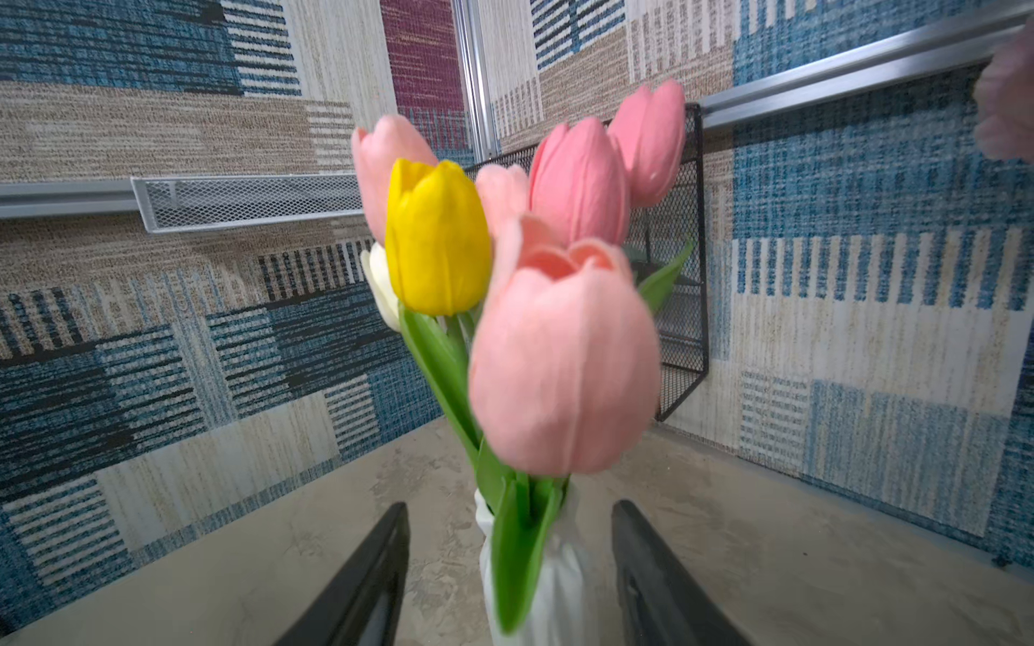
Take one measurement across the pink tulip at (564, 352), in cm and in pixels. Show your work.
True size ≈ 3.1 cm
Edges: (476, 332), (659, 374)
Size in pixels = √((659 - 476)² + (374 - 332)²) = 188 px
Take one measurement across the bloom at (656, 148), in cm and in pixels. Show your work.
True size ≈ 3.8 cm
Edges: (638, 90), (670, 188)
Size in pixels = √((670 - 638)² + (188 - 90)²) = 103 px
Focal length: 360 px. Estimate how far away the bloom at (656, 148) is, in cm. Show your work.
Depth = focal length · true size / size in pixels = 360 · 3.8 / 103 = 13.3 cm
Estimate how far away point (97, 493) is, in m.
0.439
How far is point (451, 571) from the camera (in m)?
0.362
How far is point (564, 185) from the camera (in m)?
0.117
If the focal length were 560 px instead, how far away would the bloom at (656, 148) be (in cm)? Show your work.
Depth = focal length · true size / size in pixels = 560 · 3.8 / 103 = 20.7 cm
